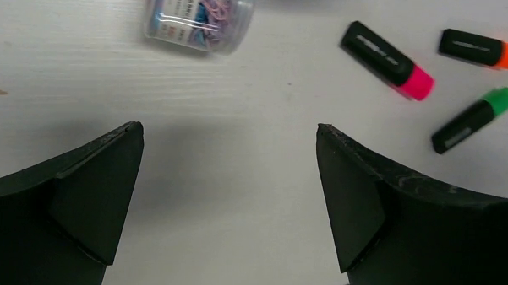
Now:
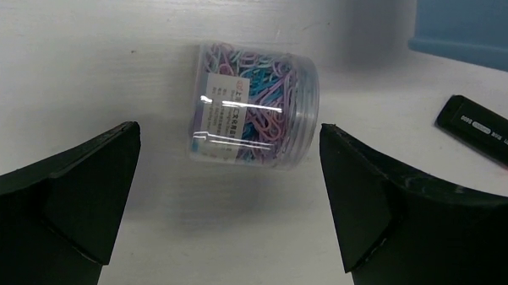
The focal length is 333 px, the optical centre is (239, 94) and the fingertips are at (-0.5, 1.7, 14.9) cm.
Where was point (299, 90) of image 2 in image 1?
out of view
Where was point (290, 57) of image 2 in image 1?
out of view
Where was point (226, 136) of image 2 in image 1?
[182, 17]
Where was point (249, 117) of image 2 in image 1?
out of view
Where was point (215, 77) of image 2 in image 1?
out of view
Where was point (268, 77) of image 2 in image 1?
out of view
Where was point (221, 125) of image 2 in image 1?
[179, 5]
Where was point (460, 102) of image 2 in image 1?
[357, 26]
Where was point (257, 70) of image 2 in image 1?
out of view
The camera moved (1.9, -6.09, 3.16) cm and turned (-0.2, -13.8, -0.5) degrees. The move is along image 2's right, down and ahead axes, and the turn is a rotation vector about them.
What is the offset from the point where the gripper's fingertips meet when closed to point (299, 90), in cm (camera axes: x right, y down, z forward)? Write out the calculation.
Same point in image 1: out of view, so can't triangulate
Depth by eye ≈ 14.8 cm
Right of the camera = (x − centre x) × depth ÷ focal length = (299 − 239) × 14.8 ÷ 333 = 2.7 cm
Down from the camera = (y − centre y) × depth ÷ focal length = (90 − 94) × 14.8 ÷ 333 = -0.2 cm
Offset = (right, down, depth) − fingertips = (2.7, -0.2, 14.8) − (-0.5, 1.7, 14.9) = (3.2, -1.9, -0.1) cm
Is that point where the fingertips would close? maybe
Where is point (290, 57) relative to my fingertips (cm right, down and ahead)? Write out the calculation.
Same point in image 1: out of view, so can't triangulate
Depth by eye ≈ 15.7 cm
Right of the camera = (x − centre x) × depth ÷ focal length = (290 − 239) × 15.7 ÷ 333 = 2.4 cm
Down from the camera = (y − centre y) × depth ÷ focal length = (57 − 94) × 15.7 ÷ 333 = -1.7 cm
Offset = (right, down, depth) − fingertips = (2.4, -1.7, 15.7) − (-0.5, 1.7, 14.9) = (2.9, -3.4, 0.8) cm
Is that point where the fingertips would close? no
